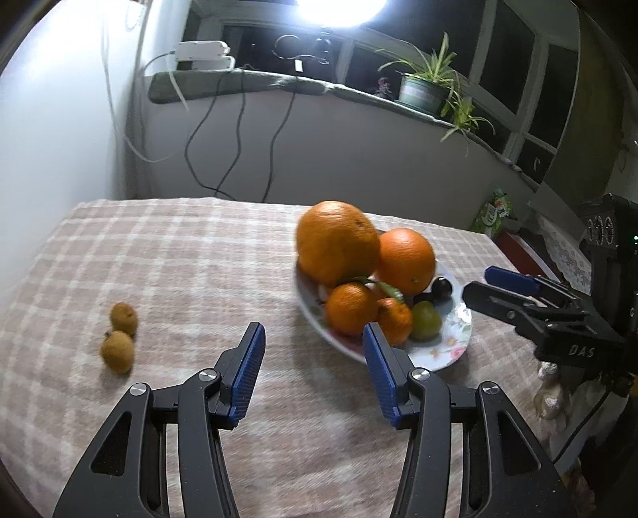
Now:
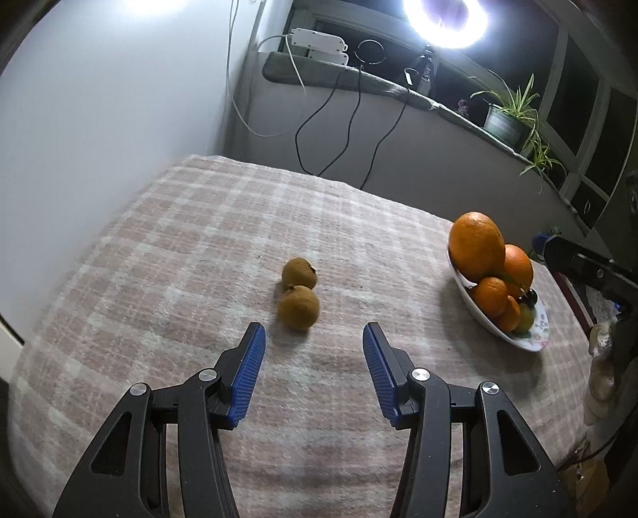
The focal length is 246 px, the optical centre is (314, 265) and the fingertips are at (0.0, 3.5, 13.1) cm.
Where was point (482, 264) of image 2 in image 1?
[330, 270]
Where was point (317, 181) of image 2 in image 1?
[181, 205]
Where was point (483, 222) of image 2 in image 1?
[330, 214]
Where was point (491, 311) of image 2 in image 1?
[347, 331]
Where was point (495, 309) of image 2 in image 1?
[352, 327]
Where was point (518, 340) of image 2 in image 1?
[416, 352]
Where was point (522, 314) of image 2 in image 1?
[417, 317]
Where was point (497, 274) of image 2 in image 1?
[358, 277]
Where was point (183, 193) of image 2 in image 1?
[62, 249]
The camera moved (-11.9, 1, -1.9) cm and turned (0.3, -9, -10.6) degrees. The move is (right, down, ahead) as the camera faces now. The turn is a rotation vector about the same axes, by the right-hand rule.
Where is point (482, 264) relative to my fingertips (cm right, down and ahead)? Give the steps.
In image 1: (330, 270)
Lens distortion: too large to triangulate
Depth ~ 19.0 cm
Right of the camera ~ 15.7 cm
Down from the camera ~ -0.1 cm
From the fingertips = (right, down, depth) - fingertips = (15.7, -0.1, 19.0) - (0.0, 3.5, 13.1) = (15.7, -3.6, 5.9) cm
Would the fingertips close on that exact spot? no
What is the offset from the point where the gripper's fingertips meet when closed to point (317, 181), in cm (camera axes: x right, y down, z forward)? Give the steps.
In image 1: (181, 205)
Lens distortion: too large to triangulate
Depth ~ 33.0 cm
Right of the camera ~ 0.4 cm
Down from the camera ~ -11.7 cm
From the fingertips = (right, down, depth) - fingertips = (0.4, -11.7, 33.0) - (0.0, 3.5, 13.1) = (0.4, -15.2, 19.9) cm
Would the fingertips close on that exact spot? no
